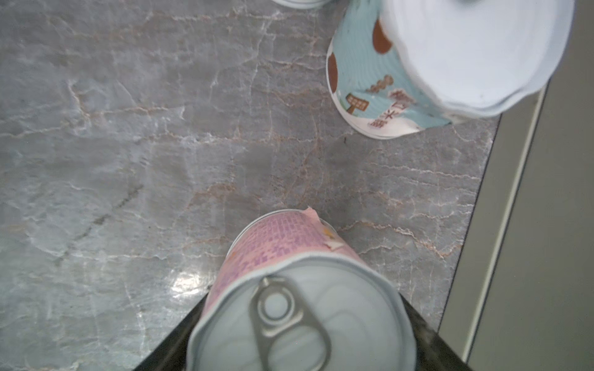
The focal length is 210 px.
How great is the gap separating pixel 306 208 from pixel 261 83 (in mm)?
71

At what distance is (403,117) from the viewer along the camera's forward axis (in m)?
0.10

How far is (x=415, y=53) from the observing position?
0.07 metres

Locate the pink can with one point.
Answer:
(283, 244)

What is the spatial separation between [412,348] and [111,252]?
13.8 centimetres

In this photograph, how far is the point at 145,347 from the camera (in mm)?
112

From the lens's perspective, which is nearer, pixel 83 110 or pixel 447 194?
pixel 83 110

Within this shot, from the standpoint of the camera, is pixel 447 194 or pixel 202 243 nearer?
pixel 202 243

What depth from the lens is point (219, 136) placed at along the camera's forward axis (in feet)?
0.37

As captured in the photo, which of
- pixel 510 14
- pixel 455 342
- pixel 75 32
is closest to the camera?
pixel 510 14

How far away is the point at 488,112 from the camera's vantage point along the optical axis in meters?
0.07

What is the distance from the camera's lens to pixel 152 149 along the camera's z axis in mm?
106

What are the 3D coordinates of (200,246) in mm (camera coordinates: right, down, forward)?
(-57, 33, 114)

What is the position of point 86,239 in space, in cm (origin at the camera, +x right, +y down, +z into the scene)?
(-10.8, 2.6, 10.3)

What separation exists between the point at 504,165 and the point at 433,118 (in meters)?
0.09

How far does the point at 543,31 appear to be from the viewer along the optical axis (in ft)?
0.24

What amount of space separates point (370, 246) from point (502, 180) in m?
0.10

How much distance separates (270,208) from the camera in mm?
120
